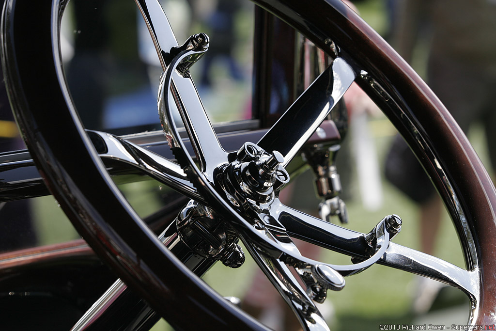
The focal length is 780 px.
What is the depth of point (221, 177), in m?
0.549
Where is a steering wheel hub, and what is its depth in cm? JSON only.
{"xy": [252, 177], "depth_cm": 54.1}
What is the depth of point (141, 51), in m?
0.991
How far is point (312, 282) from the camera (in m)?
0.517
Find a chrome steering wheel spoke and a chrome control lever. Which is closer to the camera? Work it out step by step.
Chrome steering wheel spoke: at (359, 250), depth ≈ 57.4 cm
Chrome control lever: at (327, 181), depth ≈ 82.1 cm
Depths: 57.4 < 82.1
Closer to the camera: chrome steering wheel spoke
